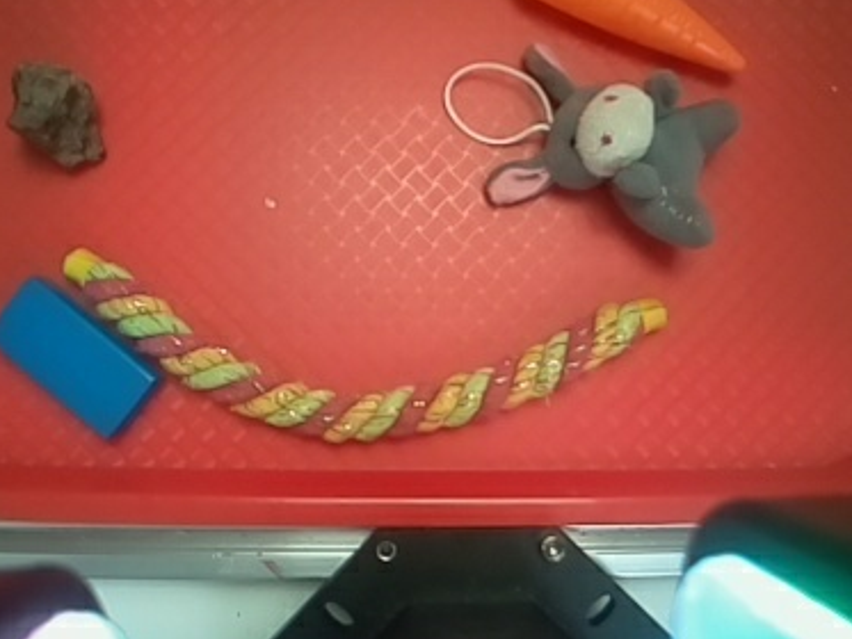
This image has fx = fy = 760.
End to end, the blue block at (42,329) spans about 2.4 in.
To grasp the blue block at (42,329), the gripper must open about 1.2 in.
